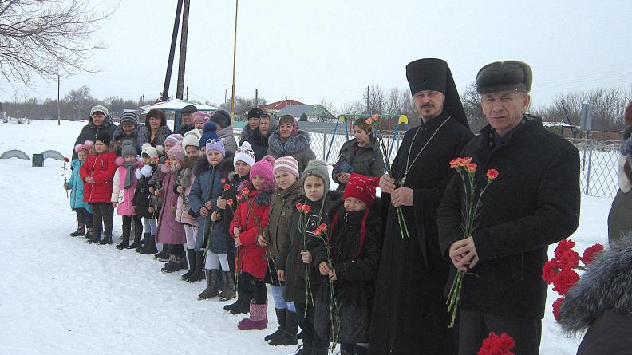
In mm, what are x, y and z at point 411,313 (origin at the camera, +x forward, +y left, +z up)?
(3102, -540, -777)

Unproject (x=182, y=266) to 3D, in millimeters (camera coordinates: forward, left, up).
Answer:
(6793, 1706, -1140)

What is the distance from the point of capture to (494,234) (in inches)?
97.0

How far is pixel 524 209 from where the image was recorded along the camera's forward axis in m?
2.56

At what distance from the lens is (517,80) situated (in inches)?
106

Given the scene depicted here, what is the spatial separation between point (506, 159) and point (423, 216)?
25.4 inches

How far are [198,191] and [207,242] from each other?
2.04 feet

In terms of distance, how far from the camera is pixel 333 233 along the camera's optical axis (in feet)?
12.4

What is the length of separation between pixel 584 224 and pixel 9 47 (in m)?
16.7

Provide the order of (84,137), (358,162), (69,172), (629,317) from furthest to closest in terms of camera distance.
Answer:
(69,172) → (84,137) → (358,162) → (629,317)

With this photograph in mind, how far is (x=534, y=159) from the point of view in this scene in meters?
2.55

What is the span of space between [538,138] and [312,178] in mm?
1871

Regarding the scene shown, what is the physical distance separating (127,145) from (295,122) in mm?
3052

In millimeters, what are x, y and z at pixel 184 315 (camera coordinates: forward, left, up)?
(5042, 1246, -1310)

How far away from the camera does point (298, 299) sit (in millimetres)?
4006

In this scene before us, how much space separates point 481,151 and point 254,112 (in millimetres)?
5455

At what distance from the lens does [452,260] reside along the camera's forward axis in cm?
260

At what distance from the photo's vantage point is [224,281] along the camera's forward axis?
5.70 meters

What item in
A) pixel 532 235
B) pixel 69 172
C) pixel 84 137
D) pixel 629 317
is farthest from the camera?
pixel 69 172

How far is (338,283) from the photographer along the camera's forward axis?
3655mm

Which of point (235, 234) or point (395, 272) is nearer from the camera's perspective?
point (395, 272)

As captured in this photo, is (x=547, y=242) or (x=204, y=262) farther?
(x=204, y=262)
